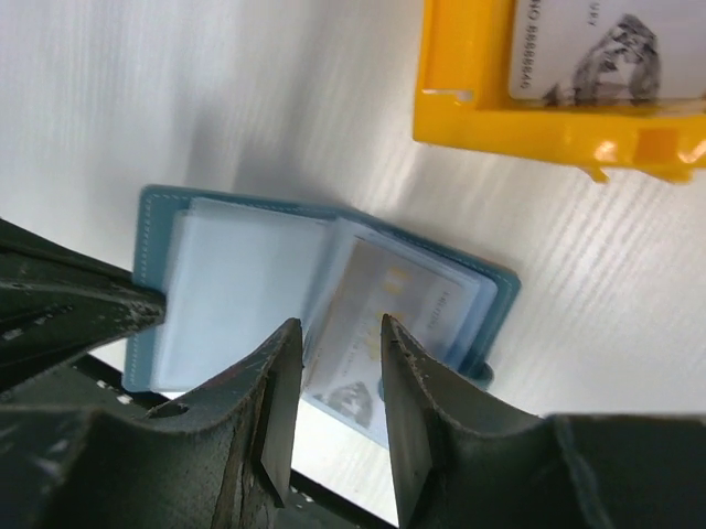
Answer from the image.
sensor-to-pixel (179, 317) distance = 6.9 in
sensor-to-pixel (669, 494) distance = 1.2 in
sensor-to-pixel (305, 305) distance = 7.6 in
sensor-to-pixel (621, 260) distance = 6.3 in
